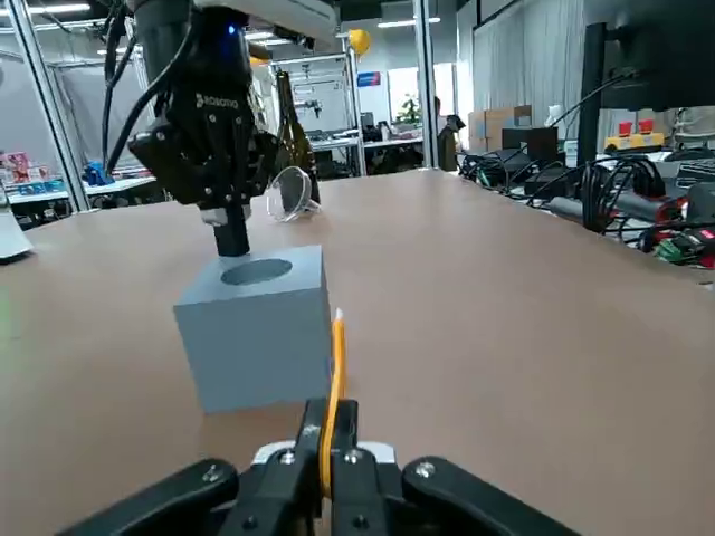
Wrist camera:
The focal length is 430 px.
closest between the spot at pixel [692, 482] and the spot at pixel [270, 274]:
The spot at pixel [692, 482].
which farther the spot at pixel [617, 328] or the spot at pixel [269, 451]:
The spot at pixel [617, 328].
nearer to lens (the spot at pixel [655, 324] / the spot at pixel [646, 402]):
The spot at pixel [646, 402].
the spot at pixel [145, 430] distance to camera:
10.8 in.
the spot at pixel [270, 274] to the spot at pixel [692, 482] dist:
10.3 in.
3D distance between the spot at pixel [617, 328] and the spot at pixel [646, 402]:
3.7 in.
dist the spot at pixel [655, 324] to the spot at pixel [269, 451]:
13.1 in.
